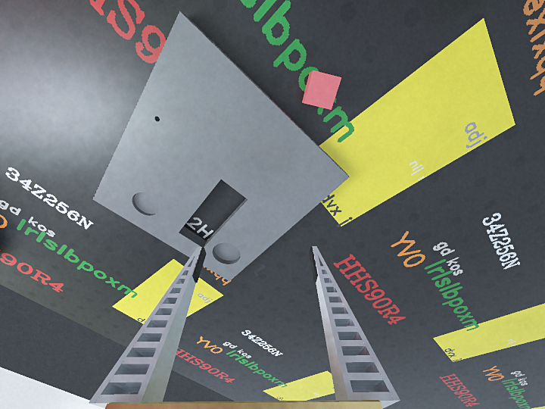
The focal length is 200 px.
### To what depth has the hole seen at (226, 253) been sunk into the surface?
0.7 centimeters

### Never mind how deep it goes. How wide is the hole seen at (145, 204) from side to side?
2.9 centimeters

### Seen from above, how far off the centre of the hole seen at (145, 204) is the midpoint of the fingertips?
13.5 centimeters

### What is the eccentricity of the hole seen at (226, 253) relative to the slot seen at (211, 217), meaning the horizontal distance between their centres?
5.5 centimeters

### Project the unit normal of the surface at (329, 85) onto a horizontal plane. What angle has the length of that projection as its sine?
0 degrees

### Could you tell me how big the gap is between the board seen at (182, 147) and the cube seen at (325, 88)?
1.6 centimeters

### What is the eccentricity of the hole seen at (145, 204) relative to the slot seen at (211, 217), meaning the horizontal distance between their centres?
7.3 centimeters

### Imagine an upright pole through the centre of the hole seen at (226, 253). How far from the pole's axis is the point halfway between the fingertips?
9.4 centimeters

